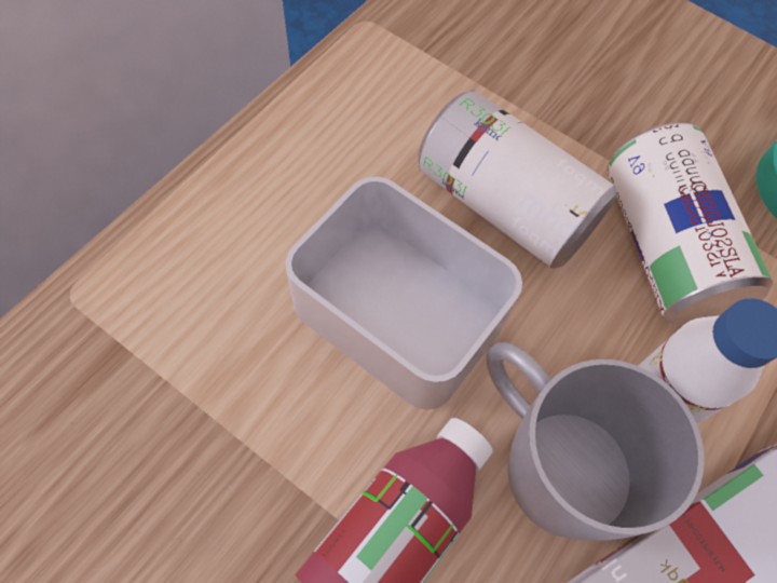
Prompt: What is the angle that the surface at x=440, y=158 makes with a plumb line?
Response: 24 degrees

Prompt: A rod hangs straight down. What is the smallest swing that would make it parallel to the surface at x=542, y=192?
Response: 60 degrees

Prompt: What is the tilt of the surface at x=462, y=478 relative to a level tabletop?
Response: 43 degrees

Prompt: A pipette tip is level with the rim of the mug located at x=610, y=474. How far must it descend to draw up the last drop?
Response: 0.079 m

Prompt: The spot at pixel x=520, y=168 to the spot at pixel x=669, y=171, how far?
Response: 0.096 m

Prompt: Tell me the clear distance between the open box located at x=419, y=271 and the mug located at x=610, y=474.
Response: 0.004 m

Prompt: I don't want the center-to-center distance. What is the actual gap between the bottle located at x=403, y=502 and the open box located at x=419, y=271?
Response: 0.015 m

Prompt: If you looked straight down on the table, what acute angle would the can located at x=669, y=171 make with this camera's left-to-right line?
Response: 79 degrees

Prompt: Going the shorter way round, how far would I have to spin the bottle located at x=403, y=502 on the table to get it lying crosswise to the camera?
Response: 50 degrees

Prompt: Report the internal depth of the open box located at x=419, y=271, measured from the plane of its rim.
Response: 0.054 m

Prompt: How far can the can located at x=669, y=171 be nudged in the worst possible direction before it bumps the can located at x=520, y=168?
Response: 0.009 m

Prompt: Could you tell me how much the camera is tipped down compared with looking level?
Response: 65 degrees

